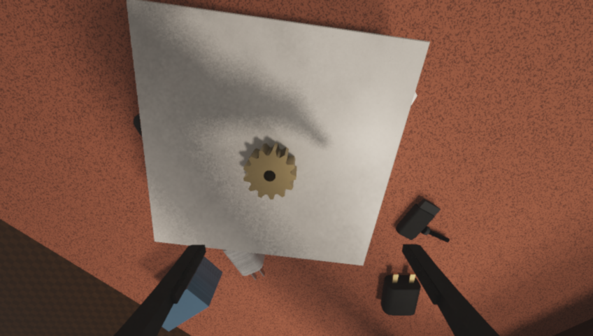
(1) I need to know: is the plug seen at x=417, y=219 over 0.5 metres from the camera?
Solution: no
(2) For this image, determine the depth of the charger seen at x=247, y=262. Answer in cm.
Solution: approximately 28.0 centimetres
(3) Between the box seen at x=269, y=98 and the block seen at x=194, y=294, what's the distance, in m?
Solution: approximately 0.245 metres
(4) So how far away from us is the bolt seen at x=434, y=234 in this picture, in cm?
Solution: approximately 28.9 centimetres
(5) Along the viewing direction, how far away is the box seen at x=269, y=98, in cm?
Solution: approximately 18.0 centimetres
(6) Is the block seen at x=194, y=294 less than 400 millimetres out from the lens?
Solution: yes
